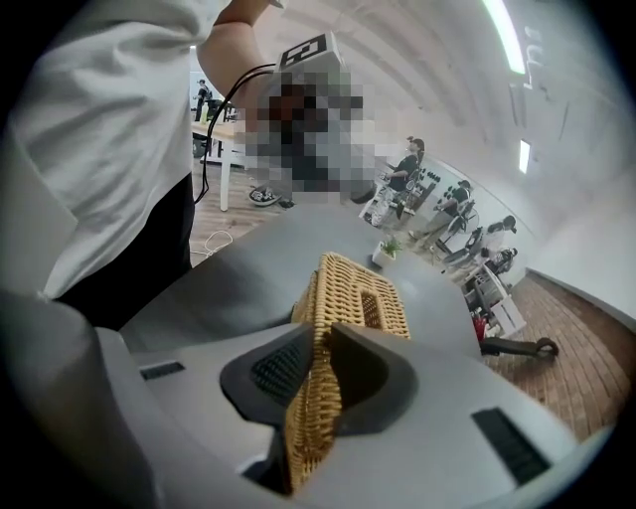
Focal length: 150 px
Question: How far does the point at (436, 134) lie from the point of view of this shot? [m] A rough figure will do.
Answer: 3.18 m

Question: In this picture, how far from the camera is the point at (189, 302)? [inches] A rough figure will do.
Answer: 6 in

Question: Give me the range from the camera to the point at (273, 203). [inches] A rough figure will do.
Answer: 74 in

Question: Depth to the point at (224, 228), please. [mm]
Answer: 1289 mm

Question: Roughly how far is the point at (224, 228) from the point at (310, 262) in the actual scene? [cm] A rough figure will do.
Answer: 136 cm

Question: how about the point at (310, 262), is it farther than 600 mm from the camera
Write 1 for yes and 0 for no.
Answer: 0

